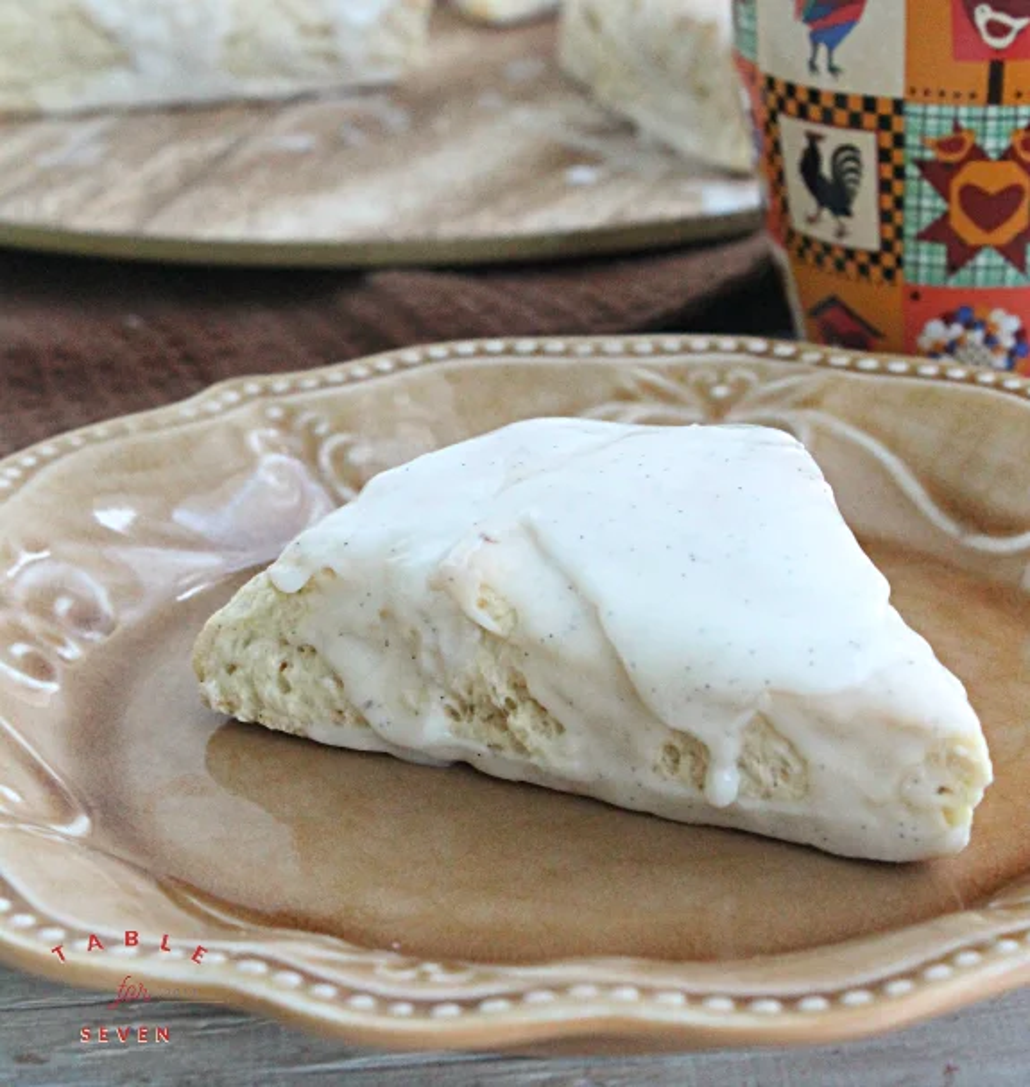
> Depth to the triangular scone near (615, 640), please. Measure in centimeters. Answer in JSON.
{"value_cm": 33.7}
